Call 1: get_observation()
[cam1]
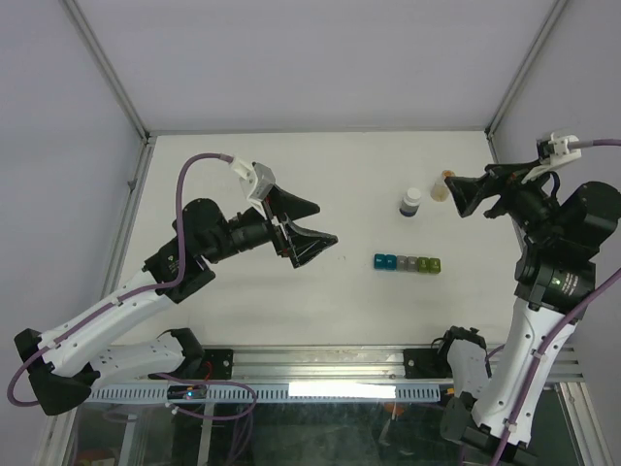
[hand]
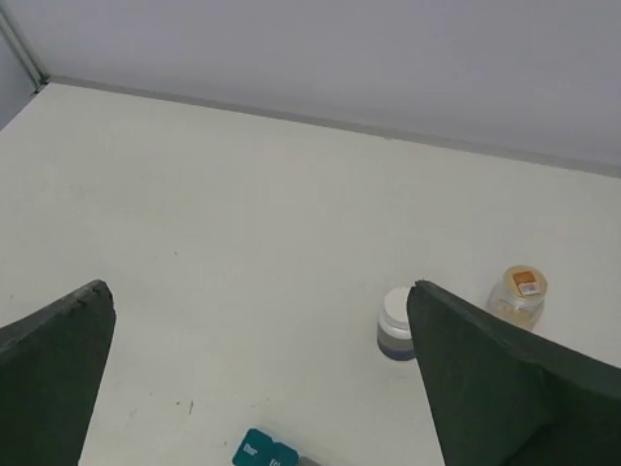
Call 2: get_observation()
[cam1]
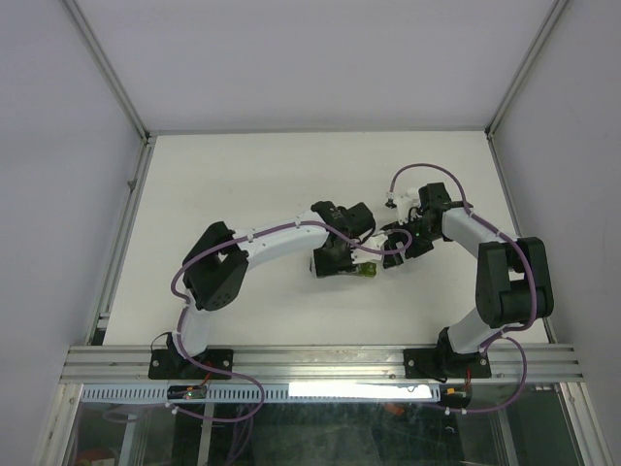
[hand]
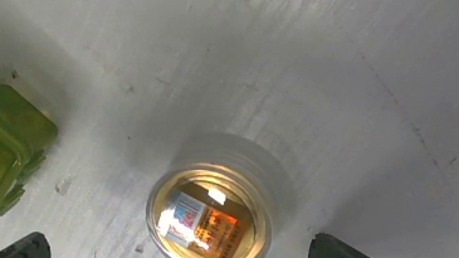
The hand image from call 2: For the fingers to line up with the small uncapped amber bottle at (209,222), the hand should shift 0.8 centimeters right.
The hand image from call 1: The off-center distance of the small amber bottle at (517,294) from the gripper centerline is 24.0 centimeters right.
